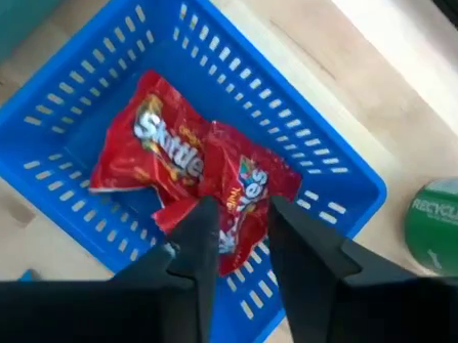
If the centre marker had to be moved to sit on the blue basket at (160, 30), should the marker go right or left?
Left.
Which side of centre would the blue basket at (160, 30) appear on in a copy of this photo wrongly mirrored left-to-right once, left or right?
Right.
